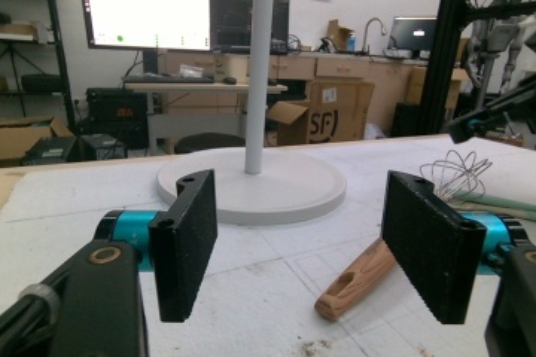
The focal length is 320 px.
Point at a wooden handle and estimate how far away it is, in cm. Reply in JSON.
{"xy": [367, 271], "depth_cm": 20.5}
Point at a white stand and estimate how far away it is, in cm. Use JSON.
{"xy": [283, 195], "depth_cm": 31.1}
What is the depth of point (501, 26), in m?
2.92
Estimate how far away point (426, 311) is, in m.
0.19
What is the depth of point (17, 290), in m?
0.19
